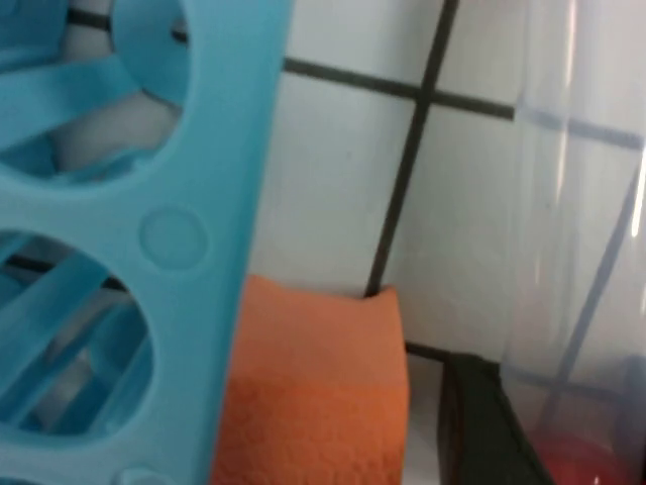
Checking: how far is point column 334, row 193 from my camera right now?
The depth of point column 334, row 193 is 108mm.
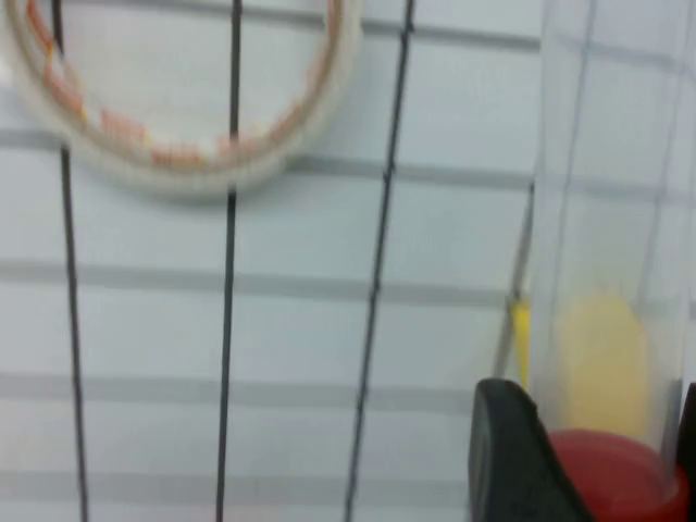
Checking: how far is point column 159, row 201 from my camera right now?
The depth of point column 159, row 201 is 202mm.
